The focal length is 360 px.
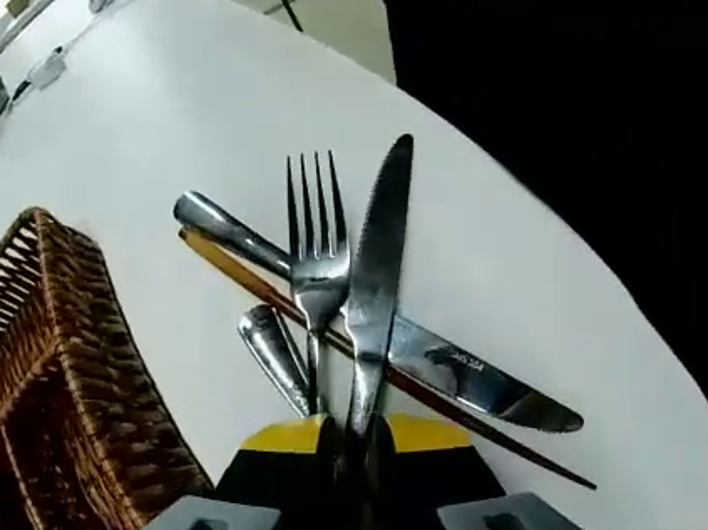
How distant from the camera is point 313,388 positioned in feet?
0.43

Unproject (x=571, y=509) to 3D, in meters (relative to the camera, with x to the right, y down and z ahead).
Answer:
(0.092, 0.102, 0.100)

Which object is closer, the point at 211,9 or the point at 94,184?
the point at 94,184

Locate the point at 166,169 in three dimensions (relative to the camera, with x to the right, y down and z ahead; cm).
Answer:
(-11.4, -5.9, 18.9)

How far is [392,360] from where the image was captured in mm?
135

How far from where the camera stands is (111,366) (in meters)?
0.12

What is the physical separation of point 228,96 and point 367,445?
0.22 meters

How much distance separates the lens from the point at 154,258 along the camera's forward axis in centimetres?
16.7

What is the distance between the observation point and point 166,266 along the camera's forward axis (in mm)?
164

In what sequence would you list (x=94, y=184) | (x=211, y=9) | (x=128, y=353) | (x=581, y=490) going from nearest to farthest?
(x=581, y=490)
(x=128, y=353)
(x=94, y=184)
(x=211, y=9)

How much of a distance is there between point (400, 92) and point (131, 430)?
0.711 ft

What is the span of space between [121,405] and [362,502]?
104mm

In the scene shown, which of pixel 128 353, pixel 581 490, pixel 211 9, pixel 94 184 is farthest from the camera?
pixel 211 9

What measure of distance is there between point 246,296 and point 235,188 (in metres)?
0.06

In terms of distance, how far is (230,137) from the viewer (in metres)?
0.19

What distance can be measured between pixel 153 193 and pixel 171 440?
0.457ft

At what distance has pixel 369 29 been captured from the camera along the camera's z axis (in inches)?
50.76

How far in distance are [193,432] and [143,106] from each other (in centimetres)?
23.8

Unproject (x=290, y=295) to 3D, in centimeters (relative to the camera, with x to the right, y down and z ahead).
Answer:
(-2.7, 1.3, 15.1)

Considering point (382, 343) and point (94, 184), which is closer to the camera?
point (382, 343)

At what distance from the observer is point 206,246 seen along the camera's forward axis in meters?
0.16

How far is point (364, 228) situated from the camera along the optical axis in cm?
15.5

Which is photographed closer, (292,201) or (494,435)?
(494,435)
